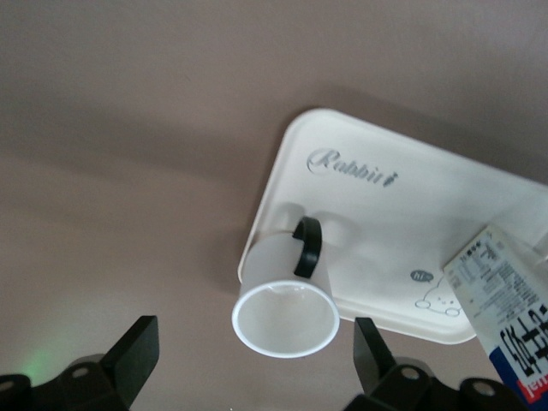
Which of the cup at <288, 300> and point <18, 372> is at the front, depth-wise? Answer: the cup at <288, 300>
Tell me if point <21, 179> is nearer to the camera than 0.2 meters. Answer: No.
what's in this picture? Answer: A white mug with a black handle sits at the edge of a white tray, with a printed package on the right and dark gripper fingers along the bottom.
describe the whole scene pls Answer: A white tray with rounded corners, printed lettering and a small cartoon animal lies on a plain brownish surface. A mug overlaps its lower left edge, and a package with printed text and a barcode sits at the right side of the frame. Two black gripper fingers show at the bottom.
Let me know the depth of the tray at <385, 214>. Answer: I'd say 0.338 meters.
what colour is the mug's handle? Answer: Black
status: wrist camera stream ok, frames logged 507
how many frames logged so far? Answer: 507 frames have been logged.
